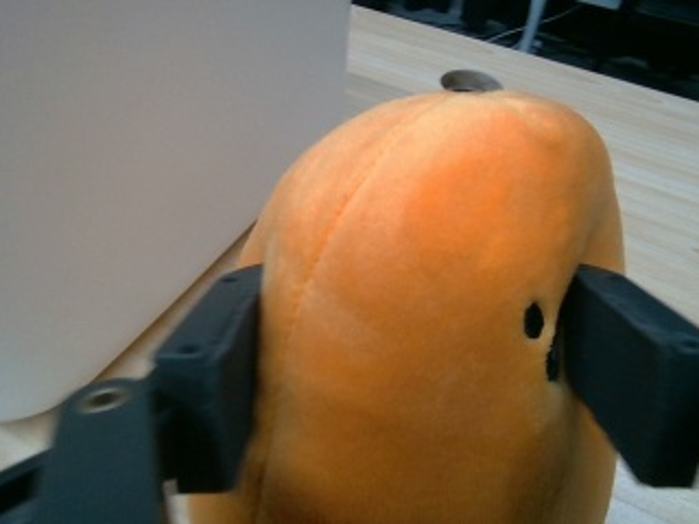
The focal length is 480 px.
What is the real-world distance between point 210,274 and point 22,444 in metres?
0.094

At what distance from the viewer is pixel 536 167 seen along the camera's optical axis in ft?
0.243

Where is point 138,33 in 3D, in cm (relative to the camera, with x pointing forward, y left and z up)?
(13.7, 5.9, 6.5)

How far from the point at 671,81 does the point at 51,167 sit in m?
2.088

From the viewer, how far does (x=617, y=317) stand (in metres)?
0.070

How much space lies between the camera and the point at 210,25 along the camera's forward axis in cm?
15.9

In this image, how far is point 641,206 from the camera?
0.905 ft

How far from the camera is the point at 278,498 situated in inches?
3.02

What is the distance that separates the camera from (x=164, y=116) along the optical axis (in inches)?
6.27

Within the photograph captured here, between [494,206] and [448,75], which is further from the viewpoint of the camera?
[448,75]

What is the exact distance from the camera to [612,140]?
32.2 cm

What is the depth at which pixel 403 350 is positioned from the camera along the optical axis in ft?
0.234

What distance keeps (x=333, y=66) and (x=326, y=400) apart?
213 millimetres

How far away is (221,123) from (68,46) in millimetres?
68

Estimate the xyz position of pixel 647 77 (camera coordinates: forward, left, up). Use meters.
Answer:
(1.683, -1.105, 0.684)

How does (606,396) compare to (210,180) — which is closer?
(606,396)

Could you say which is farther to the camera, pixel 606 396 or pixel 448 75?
pixel 448 75

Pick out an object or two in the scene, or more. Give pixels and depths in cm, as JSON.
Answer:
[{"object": "bin wall", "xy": [112, 164], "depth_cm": 14.9}, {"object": "plush toy", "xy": [429, 306], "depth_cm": 7.1}]
